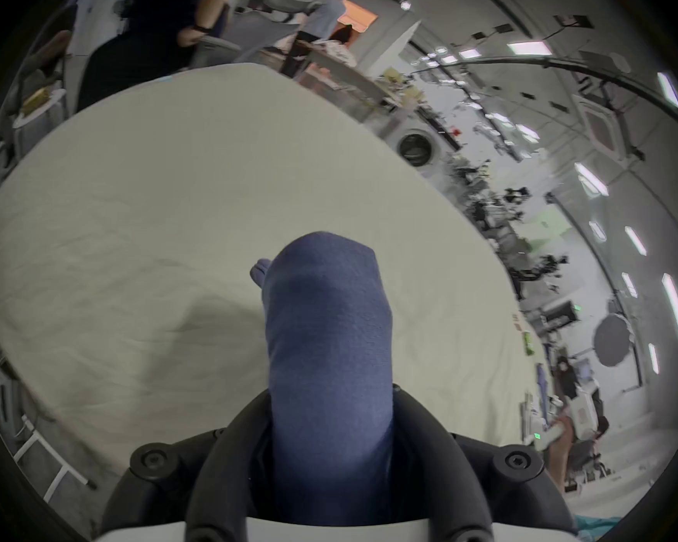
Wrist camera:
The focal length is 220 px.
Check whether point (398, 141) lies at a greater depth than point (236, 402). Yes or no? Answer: Yes
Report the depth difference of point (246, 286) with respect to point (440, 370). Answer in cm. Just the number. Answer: -13.5
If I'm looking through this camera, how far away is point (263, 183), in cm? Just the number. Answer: 33.5
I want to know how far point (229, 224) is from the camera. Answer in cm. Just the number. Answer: 26.4
